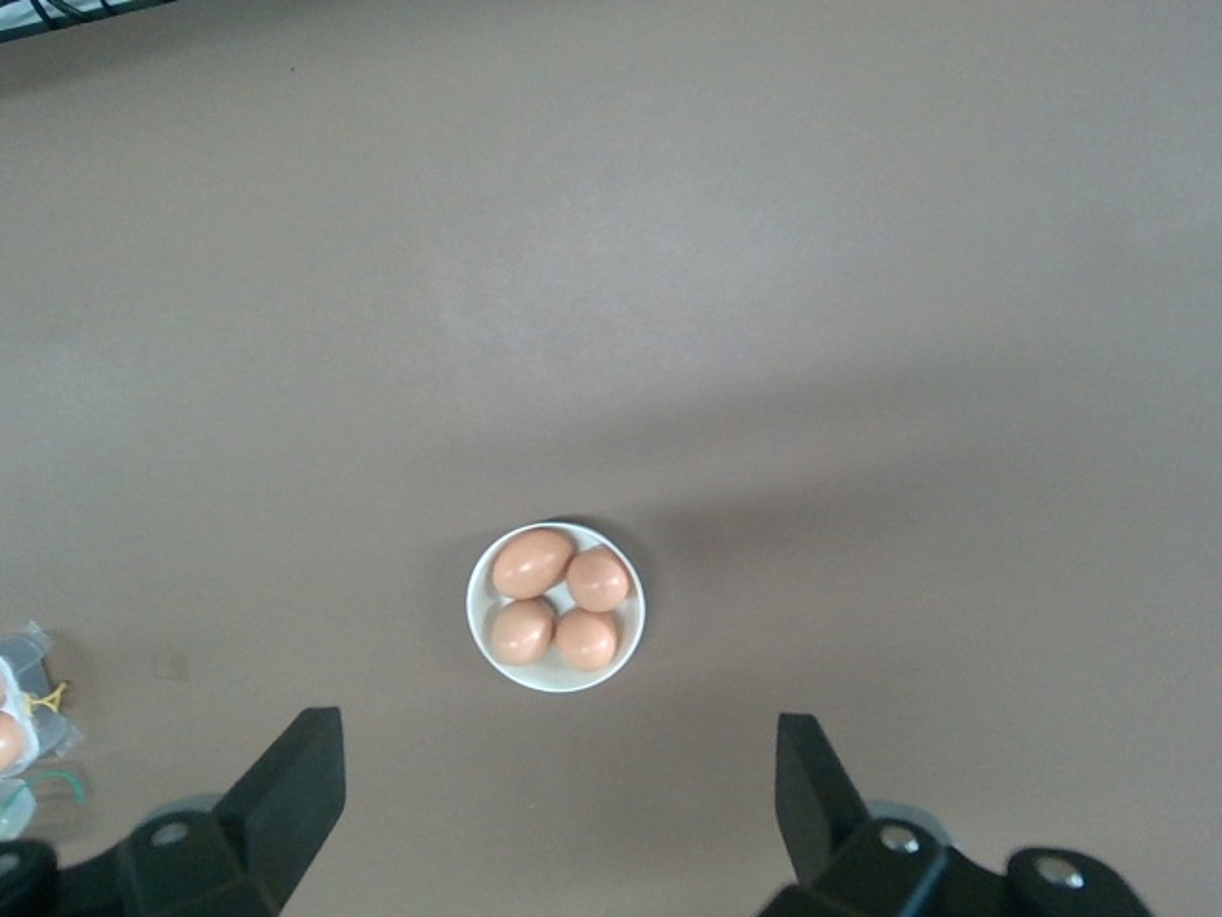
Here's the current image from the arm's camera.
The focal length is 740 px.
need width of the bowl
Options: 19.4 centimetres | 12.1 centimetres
12.1 centimetres
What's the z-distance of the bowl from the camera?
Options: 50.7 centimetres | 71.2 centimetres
50.7 centimetres
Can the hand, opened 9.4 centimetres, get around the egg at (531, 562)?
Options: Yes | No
Yes
